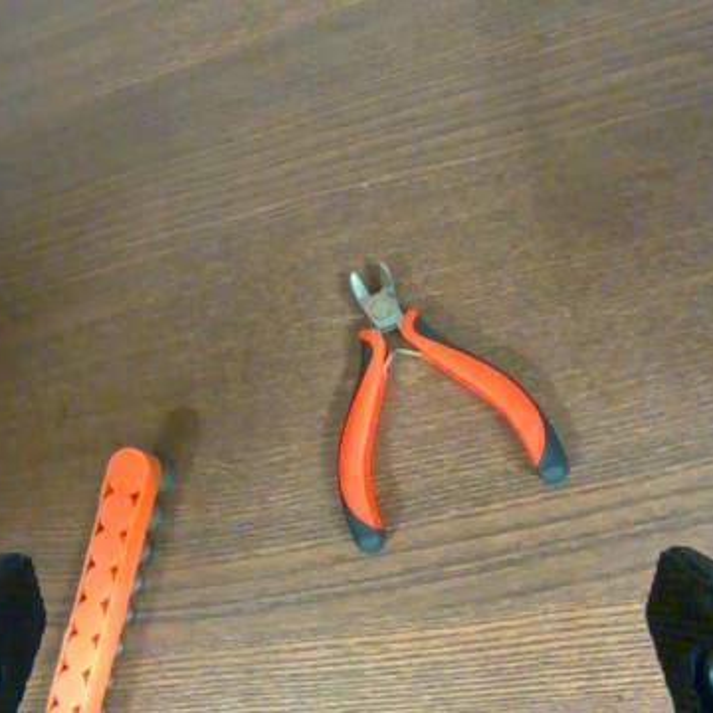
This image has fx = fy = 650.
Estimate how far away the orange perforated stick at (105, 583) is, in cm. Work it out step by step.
Physical span: about 2.0 cm
Edge pixels: (81, 577), (131, 590)
Span in pixels = sqrt((131 - 81)^2 + (590 - 577)^2) = 52 px
Depth = focal length * physical span / span in pixels = 650 * 2.0 / 52 = 25.0 cm
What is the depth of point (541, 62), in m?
0.272
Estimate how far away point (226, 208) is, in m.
0.302
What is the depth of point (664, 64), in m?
0.255
